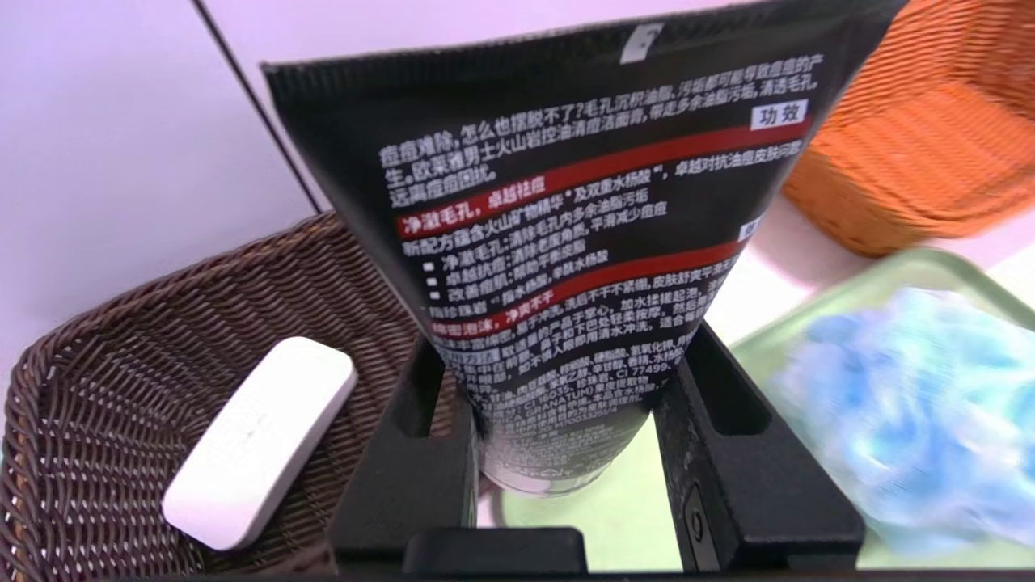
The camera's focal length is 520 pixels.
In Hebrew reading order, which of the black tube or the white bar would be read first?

The black tube.

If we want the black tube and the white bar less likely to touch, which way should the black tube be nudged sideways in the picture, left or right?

Right.

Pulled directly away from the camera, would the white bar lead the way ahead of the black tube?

Yes.

